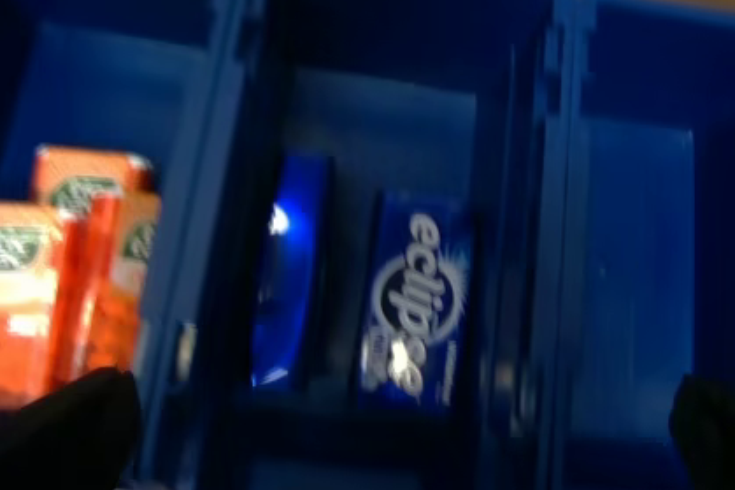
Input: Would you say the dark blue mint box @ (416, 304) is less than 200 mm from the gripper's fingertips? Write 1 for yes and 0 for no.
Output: 1
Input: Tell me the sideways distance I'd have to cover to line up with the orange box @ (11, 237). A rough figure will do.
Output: left: 131 mm
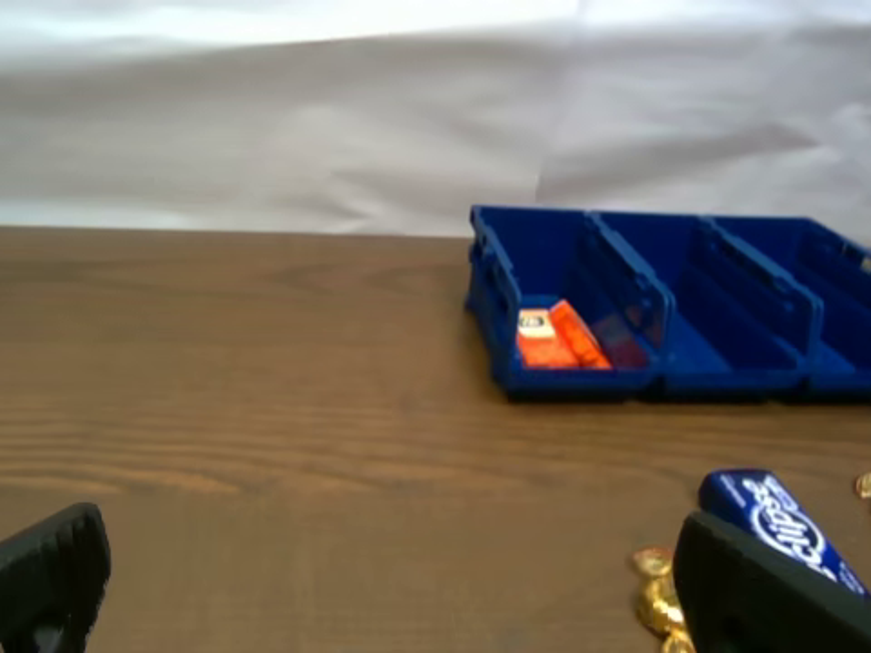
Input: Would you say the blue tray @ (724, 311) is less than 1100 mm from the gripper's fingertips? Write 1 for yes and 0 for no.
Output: 1
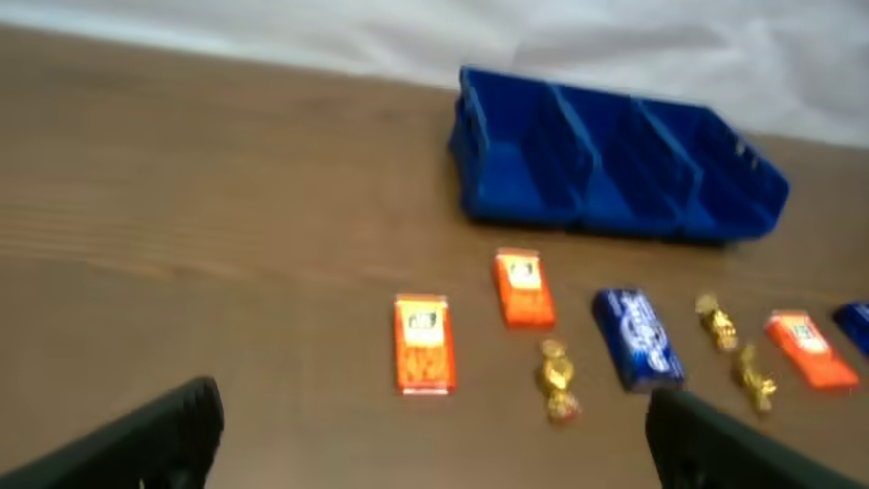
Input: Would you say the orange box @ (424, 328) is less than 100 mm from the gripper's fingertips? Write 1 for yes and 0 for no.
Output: 0
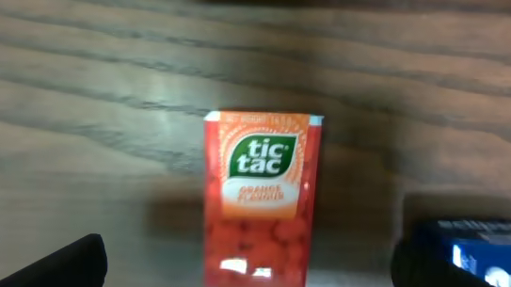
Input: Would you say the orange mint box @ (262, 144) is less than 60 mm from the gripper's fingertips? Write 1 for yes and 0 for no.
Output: 1
